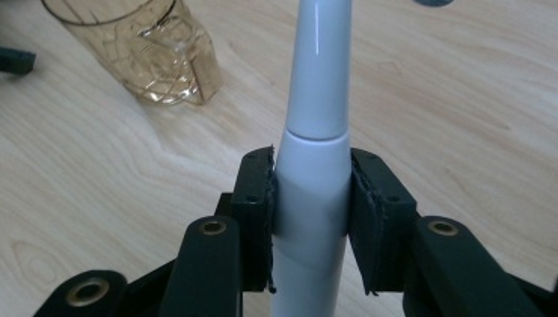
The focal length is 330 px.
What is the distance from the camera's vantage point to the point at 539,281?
8.46 inches

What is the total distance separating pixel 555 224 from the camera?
22.6 centimetres

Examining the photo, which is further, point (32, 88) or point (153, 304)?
point (32, 88)

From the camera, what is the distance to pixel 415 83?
10.49 inches

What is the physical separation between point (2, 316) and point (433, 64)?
1.226 ft

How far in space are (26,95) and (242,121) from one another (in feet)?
0.63

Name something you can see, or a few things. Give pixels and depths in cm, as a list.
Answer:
- white electric toothbrush (314, 124): 8.0 cm

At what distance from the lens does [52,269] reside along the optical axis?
23.6 centimetres

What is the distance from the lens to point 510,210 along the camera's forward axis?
0.755 ft

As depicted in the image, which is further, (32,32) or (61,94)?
(32,32)

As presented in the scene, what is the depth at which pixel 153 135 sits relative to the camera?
10.46 inches

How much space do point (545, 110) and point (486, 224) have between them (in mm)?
107

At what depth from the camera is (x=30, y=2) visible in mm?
318

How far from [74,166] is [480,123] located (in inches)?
12.66

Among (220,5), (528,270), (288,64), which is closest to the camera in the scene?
(528,270)

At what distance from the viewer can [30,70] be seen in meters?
0.28

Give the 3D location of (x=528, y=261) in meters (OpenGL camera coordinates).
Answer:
(0.168, -0.070, -0.219)

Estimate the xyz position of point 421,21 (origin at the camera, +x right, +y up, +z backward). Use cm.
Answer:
(12.6, 12.1, -28.6)
